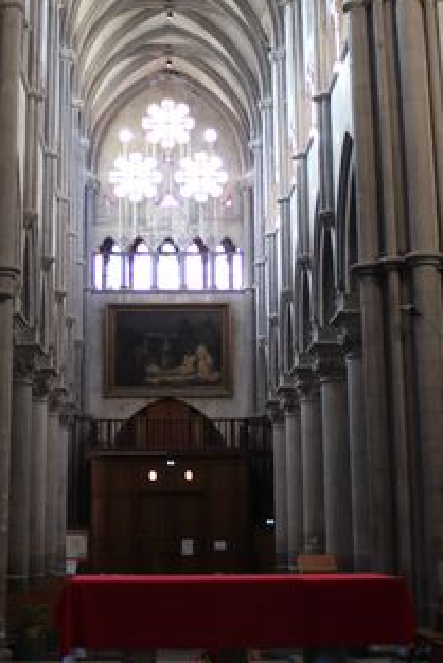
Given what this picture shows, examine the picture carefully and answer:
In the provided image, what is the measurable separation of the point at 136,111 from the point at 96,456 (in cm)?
1405

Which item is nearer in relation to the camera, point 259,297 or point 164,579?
point 164,579

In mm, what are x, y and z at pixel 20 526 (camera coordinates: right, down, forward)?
(-3951, 3787, 26380)

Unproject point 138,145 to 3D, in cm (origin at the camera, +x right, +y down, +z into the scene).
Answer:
(-302, -679, 4762)

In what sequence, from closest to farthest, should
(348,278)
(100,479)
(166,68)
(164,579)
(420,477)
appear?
(164,579)
(420,477)
(348,278)
(100,479)
(166,68)

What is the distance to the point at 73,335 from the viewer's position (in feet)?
136

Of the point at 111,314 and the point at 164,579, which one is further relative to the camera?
the point at 111,314

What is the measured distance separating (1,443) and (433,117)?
26.7 feet

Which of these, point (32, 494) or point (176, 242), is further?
point (176, 242)

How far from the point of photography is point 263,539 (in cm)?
4040

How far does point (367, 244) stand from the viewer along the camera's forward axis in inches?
789

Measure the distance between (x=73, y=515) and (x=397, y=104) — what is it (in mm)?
25312

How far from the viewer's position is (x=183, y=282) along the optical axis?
153 feet

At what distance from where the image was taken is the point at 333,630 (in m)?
9.52

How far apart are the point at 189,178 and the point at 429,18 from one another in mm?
27697

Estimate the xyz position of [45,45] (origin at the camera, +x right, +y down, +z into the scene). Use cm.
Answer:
(-398, -645, 2921)

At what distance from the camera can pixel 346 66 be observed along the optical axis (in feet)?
74.5

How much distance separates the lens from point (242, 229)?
47.2 meters

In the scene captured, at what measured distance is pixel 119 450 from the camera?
133 feet

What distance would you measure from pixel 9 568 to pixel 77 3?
1729 cm

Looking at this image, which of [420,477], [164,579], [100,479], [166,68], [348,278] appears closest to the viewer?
[164,579]

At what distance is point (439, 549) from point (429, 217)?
468 cm

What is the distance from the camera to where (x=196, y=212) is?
47.4 m
